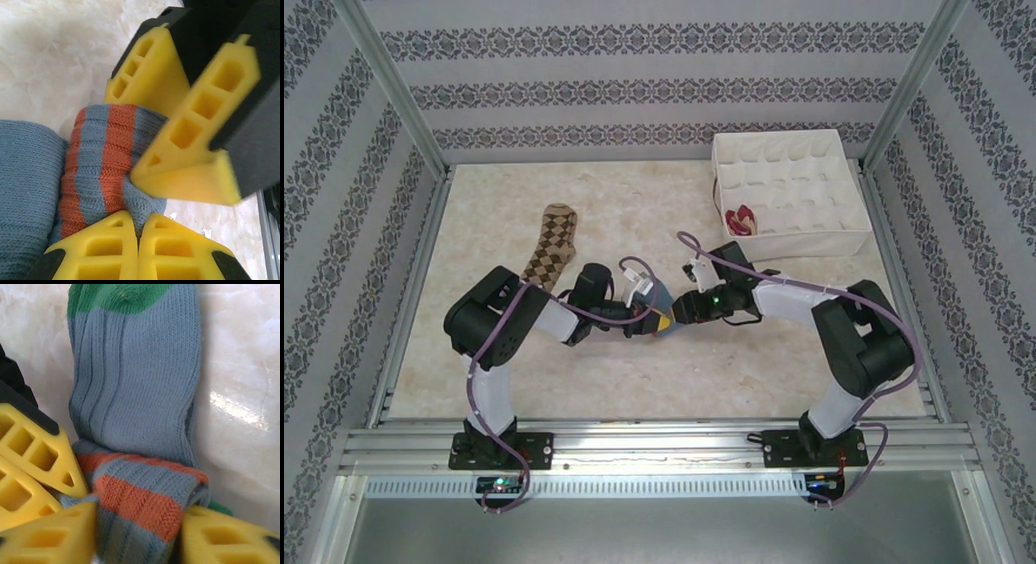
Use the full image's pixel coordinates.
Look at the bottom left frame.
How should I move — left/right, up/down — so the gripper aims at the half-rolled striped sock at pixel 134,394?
left: 0.000 m and up: 0.036 m
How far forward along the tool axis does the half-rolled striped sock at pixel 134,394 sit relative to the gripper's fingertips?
0.042 m
